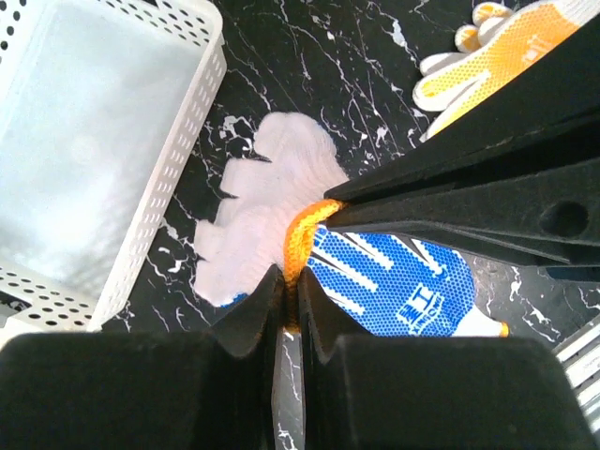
Find the distance between point (x=162, y=307) and the camera. (in inches) Reply in plain English.
=> The depth is 14.5 inches.
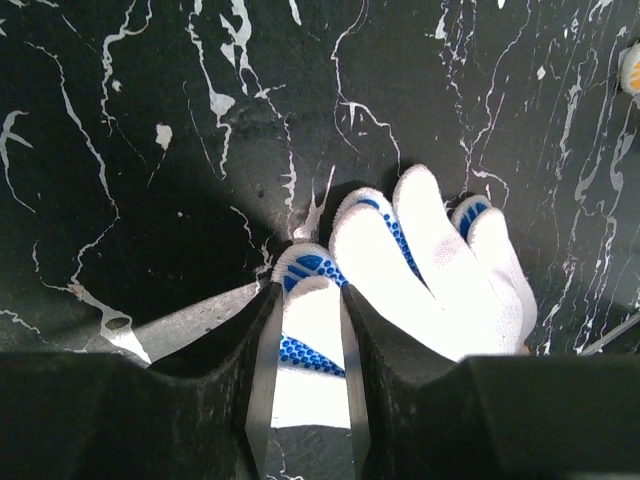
Find the distance between point (x=165, y=266) and the camera. (in inches) Reply in plain English.
=> The depth is 5.4 inches.
